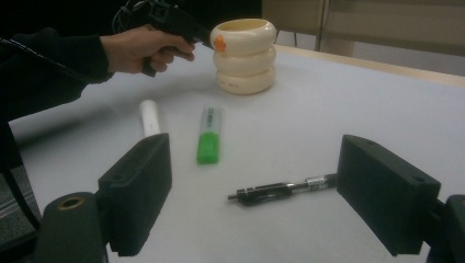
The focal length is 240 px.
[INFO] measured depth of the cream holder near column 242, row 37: 0.336 m
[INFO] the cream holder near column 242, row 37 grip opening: 0.092 m
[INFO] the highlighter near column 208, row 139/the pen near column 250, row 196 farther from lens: The highlighter
